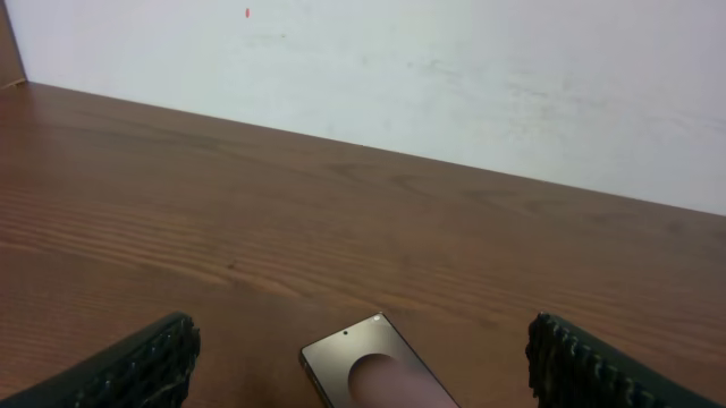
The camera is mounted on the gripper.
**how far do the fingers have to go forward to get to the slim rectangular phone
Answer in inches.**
4.4 inches

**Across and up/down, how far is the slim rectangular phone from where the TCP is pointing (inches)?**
Right: 0.0 inches / down: 5.8 inches

